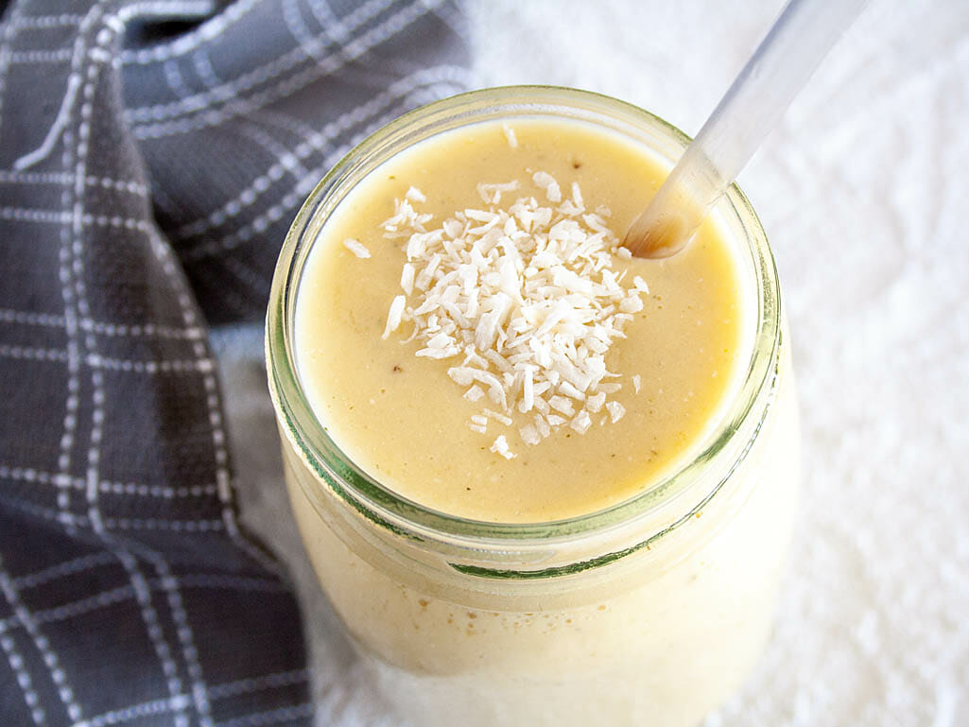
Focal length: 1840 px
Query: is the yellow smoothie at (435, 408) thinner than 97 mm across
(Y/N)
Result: Y
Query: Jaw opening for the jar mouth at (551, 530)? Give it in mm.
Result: 71
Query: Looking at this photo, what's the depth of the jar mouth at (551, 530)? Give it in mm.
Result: 241
